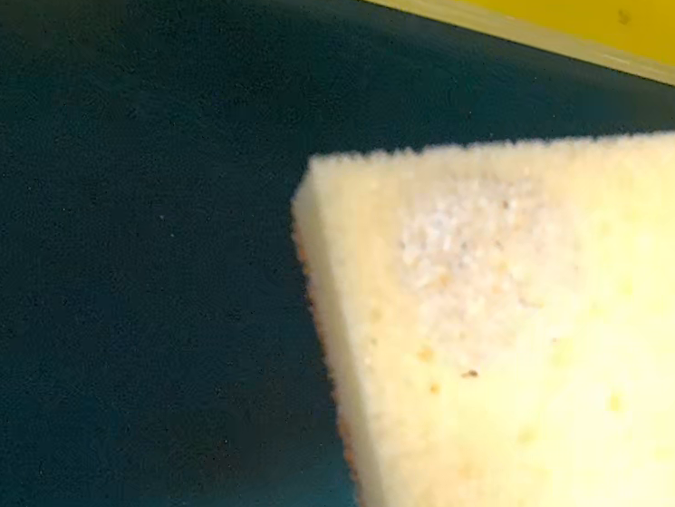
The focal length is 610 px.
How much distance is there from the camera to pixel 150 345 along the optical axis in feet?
0.646

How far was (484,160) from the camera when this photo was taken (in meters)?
0.087

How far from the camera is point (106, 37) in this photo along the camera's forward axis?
0.718 feet

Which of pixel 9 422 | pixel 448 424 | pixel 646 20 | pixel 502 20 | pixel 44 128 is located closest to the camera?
pixel 448 424

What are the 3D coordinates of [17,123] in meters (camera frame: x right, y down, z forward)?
(-0.081, -0.029, 0.204)

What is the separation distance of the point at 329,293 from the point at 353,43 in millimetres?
183

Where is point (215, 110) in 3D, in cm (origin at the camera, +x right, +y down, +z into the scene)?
(-3.5, -3.9, 22.3)

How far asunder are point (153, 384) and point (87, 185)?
5.5 centimetres

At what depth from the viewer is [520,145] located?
3.48 inches

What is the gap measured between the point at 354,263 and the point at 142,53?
16.1 cm

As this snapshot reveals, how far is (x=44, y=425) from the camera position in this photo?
0.601ft

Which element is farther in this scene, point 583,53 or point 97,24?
point 583,53

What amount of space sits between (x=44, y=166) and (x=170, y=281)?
41 mm

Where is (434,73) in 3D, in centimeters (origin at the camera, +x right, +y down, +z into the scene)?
(4.0, -6.3, 25.7)

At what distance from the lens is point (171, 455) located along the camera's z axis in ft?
0.621

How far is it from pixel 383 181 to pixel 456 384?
26 mm

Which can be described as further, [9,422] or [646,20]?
[646,20]

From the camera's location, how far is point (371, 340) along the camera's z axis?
77mm

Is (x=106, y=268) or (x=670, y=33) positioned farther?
(x=670, y=33)

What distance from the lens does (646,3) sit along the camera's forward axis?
0.299m

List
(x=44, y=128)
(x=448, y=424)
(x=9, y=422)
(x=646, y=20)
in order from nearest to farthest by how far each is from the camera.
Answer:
(x=448, y=424)
(x=9, y=422)
(x=44, y=128)
(x=646, y=20)

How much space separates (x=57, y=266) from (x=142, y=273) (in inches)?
0.79

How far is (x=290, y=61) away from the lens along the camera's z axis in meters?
0.237
